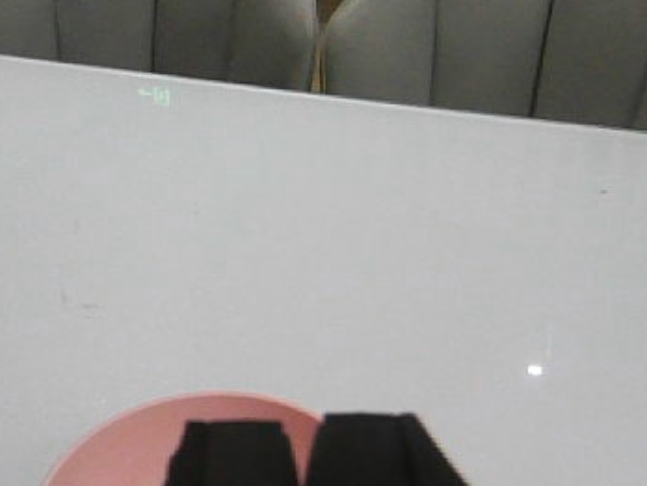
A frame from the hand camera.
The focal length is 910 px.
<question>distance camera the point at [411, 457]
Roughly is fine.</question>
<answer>4 in or so.</answer>
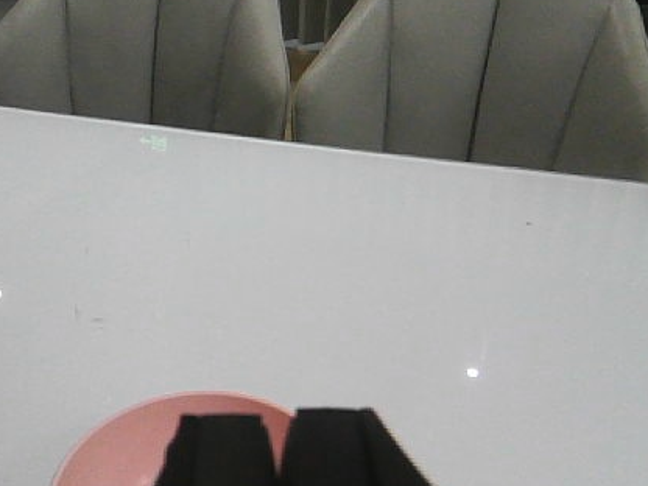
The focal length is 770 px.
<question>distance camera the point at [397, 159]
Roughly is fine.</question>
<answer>34 in or so.</answer>
